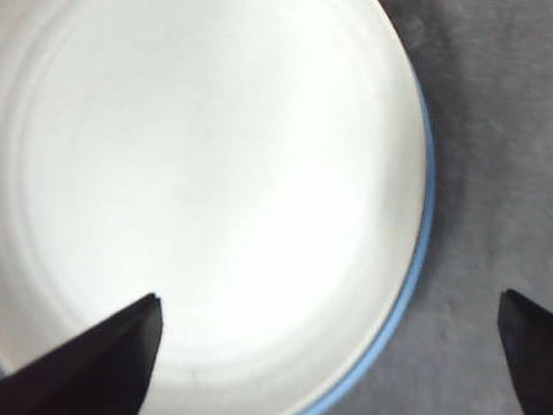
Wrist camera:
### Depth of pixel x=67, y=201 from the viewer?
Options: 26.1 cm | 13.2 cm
26.1 cm

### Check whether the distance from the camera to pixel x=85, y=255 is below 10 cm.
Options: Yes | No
No

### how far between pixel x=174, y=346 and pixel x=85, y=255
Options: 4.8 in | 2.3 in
2.3 in

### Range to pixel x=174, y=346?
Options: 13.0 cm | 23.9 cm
23.9 cm

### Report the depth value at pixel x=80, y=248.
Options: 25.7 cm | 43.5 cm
25.7 cm

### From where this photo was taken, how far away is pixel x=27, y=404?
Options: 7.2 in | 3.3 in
3.3 in

